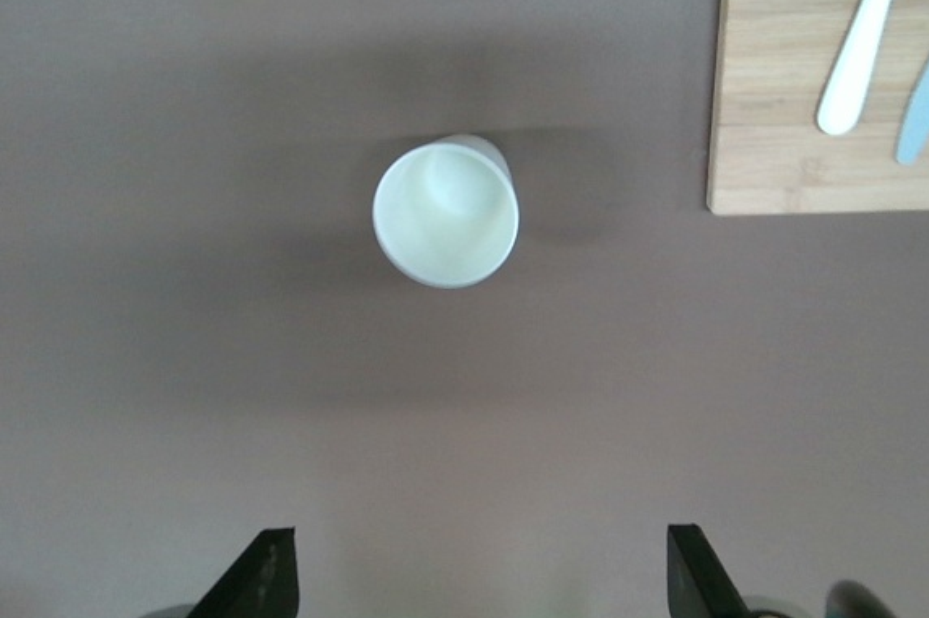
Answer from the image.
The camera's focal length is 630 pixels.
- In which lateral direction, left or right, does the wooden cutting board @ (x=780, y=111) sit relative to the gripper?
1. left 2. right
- 2. right
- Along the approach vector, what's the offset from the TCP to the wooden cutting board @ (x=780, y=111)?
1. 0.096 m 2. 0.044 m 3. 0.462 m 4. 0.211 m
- 4. 0.211 m
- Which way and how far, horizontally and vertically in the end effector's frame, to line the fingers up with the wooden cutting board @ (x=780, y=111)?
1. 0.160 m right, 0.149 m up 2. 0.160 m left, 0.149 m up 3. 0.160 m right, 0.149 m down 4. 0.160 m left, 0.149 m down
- 1. 0.160 m right, 0.149 m up
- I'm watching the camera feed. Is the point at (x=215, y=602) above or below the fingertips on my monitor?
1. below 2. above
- 1. below
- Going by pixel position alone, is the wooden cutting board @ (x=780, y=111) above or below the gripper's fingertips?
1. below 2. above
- 2. above
